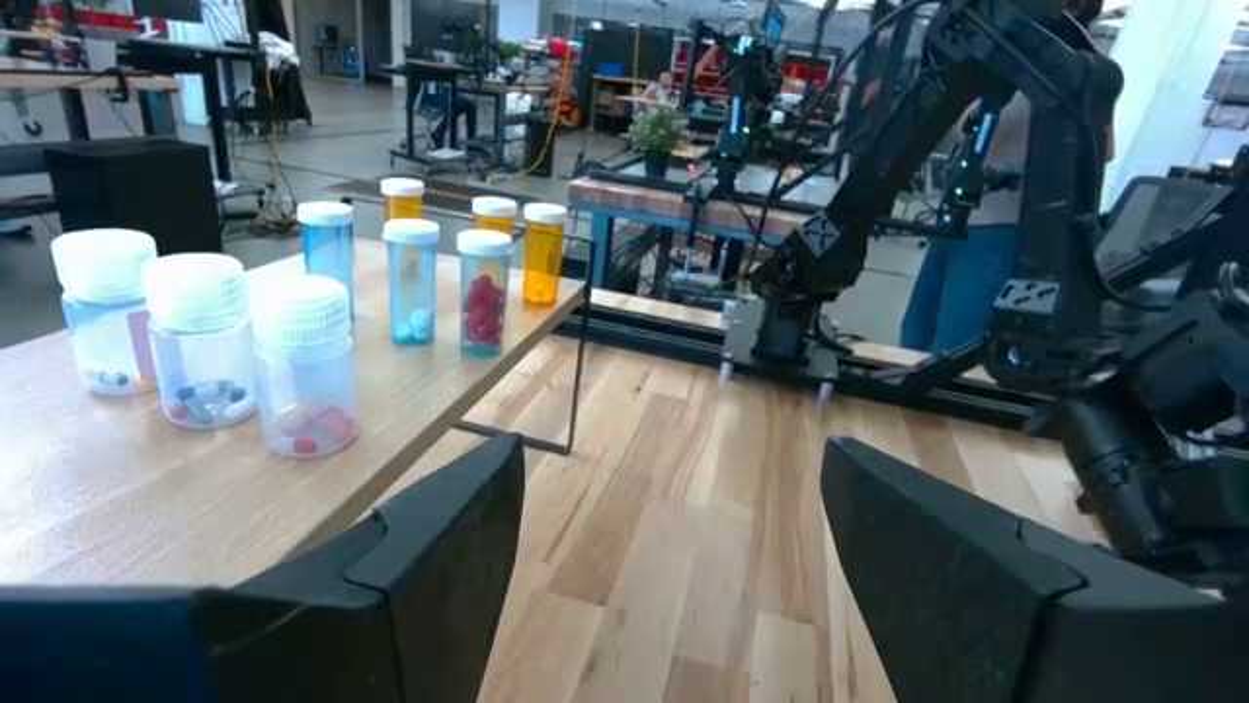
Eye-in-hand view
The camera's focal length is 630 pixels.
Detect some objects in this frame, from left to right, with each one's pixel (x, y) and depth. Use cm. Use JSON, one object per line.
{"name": "clear jar with white lid", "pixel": [98, 272], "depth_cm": 23.3}
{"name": "black box", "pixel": [161, 188], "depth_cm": 282.8}
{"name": "clear jar with white lid", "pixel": [200, 327], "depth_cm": 23.2}
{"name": "clear jar with white lid", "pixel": [305, 368], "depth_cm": 23.1}
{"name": "blue pill bottle", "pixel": [326, 227], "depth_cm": 32.7}
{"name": "blue pill bottle", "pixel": [412, 243], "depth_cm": 31.5}
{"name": "clear jar with white lid", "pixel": [484, 254], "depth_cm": 31.0}
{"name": "black box", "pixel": [539, 159], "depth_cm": 542.1}
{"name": "green potted plant", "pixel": [656, 131], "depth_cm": 188.0}

